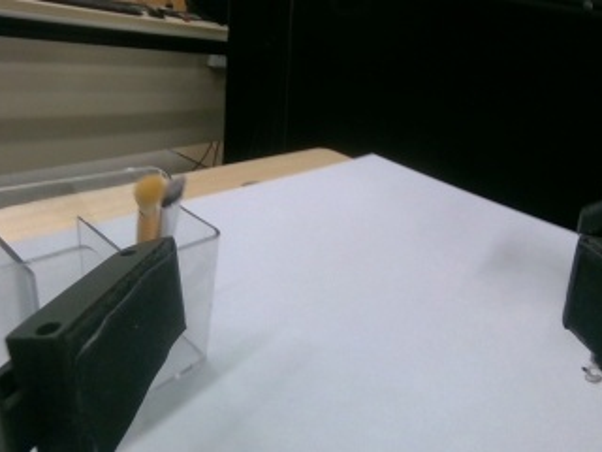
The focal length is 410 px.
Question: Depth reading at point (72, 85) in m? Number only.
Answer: 1.37

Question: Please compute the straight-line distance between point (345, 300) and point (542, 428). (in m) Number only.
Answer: 0.16

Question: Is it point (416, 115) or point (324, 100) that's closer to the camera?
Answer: point (416, 115)

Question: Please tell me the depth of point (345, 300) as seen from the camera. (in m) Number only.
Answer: 0.32

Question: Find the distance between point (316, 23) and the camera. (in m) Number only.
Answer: 1.47

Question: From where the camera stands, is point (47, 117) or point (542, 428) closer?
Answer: point (542, 428)

